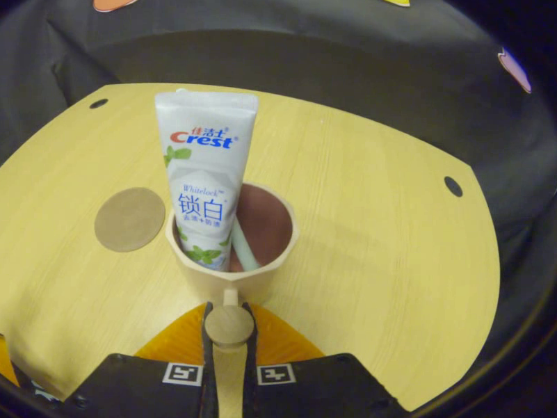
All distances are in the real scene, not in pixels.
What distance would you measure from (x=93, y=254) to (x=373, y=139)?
49.8 cm

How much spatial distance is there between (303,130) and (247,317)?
0.35 meters

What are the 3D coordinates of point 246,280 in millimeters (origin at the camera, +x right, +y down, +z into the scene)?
(-16, 45, 115)

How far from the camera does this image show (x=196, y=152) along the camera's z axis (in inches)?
3.27

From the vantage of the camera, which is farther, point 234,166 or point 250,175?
point 250,175

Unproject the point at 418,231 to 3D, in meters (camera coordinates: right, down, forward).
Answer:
(0.208, 0.036, 0.275)

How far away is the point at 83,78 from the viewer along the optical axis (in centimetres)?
40.4

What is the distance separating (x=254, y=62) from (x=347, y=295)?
476 mm

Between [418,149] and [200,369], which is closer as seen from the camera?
[200,369]

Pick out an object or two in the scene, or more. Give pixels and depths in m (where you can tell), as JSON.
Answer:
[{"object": "cup", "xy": [236, 271]}, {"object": "toothpaste", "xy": [208, 175], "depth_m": 0.091}]

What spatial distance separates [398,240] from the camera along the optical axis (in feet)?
0.86

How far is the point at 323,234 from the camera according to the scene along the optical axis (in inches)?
9.92

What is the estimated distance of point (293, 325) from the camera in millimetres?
187

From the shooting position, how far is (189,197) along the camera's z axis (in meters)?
0.10

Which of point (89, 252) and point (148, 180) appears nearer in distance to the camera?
point (89, 252)

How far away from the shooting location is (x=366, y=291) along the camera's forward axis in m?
0.22

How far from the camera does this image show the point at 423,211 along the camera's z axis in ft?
0.98

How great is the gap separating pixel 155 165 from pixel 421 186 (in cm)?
43.3
